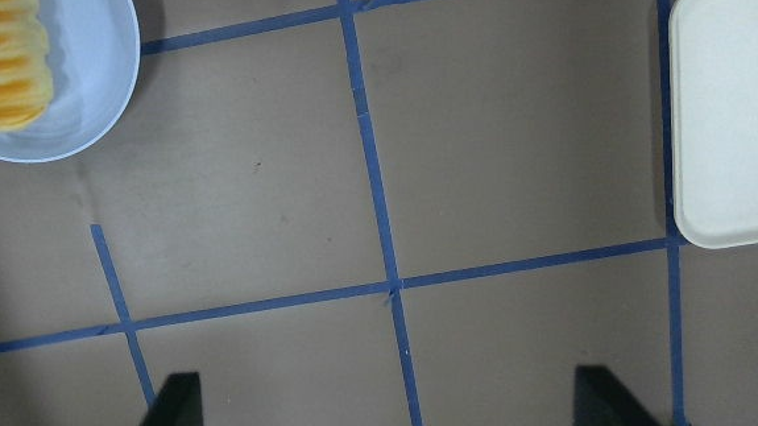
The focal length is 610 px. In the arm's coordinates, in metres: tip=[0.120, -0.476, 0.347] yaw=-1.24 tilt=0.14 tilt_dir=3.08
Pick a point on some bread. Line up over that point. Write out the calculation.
Bread: pixel (0, 37)
Where the gripper would land: (377, 138)
Offset right in the image ≈ -0.275 m
Offset up in the image ≈ 0.087 m
Image right, in the arm's axes = (cos(yaw), sin(yaw)) = (cos(-1.24), sin(-1.24)) = (0.325, -0.946)
Image up, in the arm's axes = (-sin(yaw), cos(yaw)) = (0.946, 0.325)
Move = offset right × image right + offset up × image up = -0.275 × (0.325, -0.946) + 0.087 × (0.946, 0.325) = (-0.007, 0.288) m
Target = tip + move = (0.120, -0.476) + (-0.007, 0.288) = (0.113, -0.188) m
Distance to move = √((-0.007)² + 0.288²) = 0.288 m
Lined up to begin with (within 0.02 m)? 0.288 ≥ 0.02, so no
